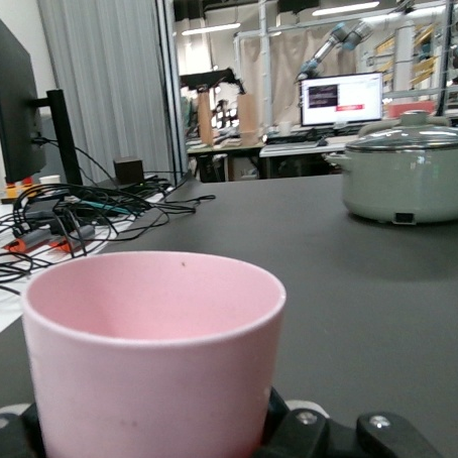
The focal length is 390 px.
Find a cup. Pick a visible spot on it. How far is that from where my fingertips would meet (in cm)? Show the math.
Where the fingertips would meet: pixel (166, 394), depth ≈ 16.4 cm
Cup: pixel (154, 370), depth ≈ 8.0 cm
Forward = object depth - fingertip depth = 8.0 - 16.4 = -8.4 cm
Right of the fingertips ≈ 0.3 cm
Down from the fingertips ≈ -3.7 cm
Distance = √(forward² + right² + down²) = √((-8.4)² + 0.3² + (-3.7)²) = 9.2 cm
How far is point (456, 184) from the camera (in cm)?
64.6
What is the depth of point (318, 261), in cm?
58.0
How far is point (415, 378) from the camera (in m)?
0.318
